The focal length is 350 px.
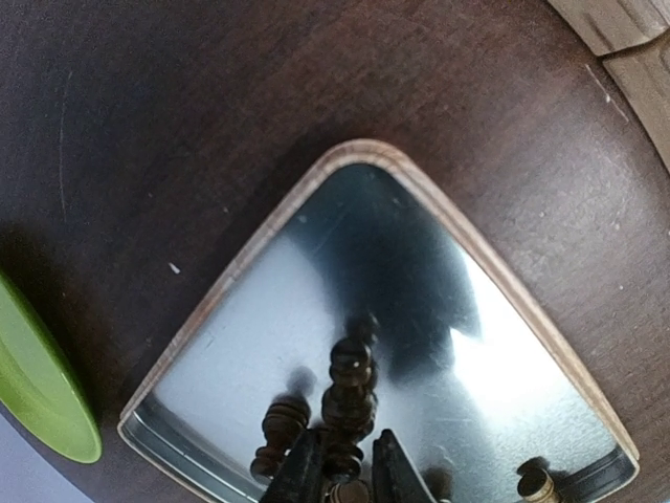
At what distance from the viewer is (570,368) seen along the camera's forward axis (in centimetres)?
8.0

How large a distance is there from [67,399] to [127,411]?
3.21 inches

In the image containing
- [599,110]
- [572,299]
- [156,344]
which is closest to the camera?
[599,110]

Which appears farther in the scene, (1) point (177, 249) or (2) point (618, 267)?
(1) point (177, 249)

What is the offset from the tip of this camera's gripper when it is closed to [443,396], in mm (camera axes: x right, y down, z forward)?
(30, -10, 11)

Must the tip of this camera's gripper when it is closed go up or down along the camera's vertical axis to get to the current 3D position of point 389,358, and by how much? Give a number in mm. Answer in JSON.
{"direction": "up", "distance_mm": 24}

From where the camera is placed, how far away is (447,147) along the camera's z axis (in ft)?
0.249

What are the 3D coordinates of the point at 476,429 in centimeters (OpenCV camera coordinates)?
(4.6, 5.8, 10.8)

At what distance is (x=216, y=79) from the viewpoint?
7.7 centimetres

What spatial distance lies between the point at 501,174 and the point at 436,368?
58 millimetres

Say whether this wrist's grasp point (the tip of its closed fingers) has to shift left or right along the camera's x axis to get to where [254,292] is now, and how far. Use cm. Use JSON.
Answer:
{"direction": "left", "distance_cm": 2.7}

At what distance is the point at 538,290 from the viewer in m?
0.085

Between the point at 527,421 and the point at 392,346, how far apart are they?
2.34 inches

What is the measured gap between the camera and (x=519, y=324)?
0.293ft

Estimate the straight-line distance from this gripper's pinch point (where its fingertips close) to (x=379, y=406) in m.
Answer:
0.020

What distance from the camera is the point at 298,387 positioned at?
112 mm

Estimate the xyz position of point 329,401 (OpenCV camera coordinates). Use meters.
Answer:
(-0.004, 0.041, 0.097)

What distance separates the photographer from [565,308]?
0.086 m

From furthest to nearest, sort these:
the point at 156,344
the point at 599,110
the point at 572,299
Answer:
the point at 156,344, the point at 572,299, the point at 599,110

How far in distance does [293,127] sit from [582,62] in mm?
72

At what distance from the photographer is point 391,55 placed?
6.9 cm

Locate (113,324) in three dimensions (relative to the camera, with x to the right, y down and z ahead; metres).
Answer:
(-0.093, 0.025, 0.120)

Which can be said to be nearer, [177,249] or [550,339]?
[550,339]

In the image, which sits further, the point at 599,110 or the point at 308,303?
the point at 308,303

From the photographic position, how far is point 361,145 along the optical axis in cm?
6.9

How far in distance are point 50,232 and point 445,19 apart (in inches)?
6.04
